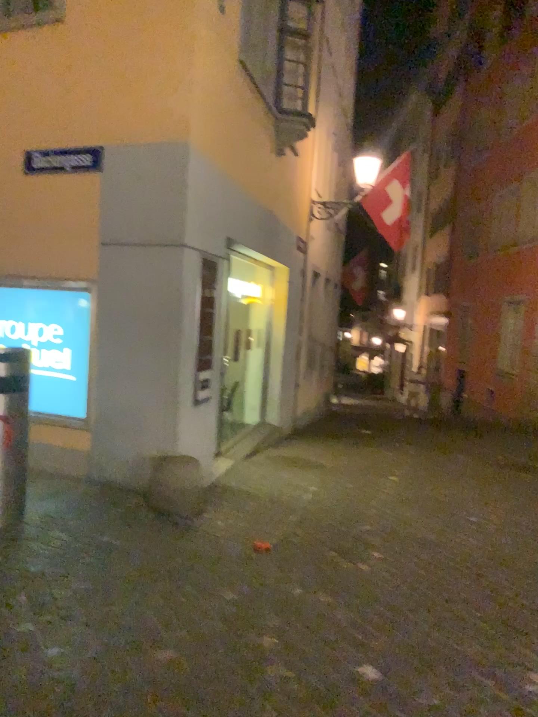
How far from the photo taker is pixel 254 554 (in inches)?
159

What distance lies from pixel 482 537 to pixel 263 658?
2.55 m

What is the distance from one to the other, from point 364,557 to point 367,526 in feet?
2.14

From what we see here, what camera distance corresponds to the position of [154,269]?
490 centimetres

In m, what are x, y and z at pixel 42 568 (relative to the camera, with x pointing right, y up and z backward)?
(-1.32, -1.28, -3.51)

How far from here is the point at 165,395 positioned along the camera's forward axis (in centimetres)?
489

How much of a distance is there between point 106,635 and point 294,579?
1233 mm

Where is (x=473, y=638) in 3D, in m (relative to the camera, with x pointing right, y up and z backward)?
(1.06, -1.49, -3.09)

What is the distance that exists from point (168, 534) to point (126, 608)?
42.9 inches

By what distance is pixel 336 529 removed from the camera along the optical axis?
15.3ft

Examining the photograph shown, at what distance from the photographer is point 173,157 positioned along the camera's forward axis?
4812mm

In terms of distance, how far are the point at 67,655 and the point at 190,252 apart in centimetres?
307

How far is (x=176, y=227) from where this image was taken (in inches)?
189

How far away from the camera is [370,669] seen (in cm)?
274

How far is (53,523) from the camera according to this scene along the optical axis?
418 cm

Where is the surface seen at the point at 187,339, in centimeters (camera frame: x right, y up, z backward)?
(-65, 9, -482)

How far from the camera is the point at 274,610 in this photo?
128 inches
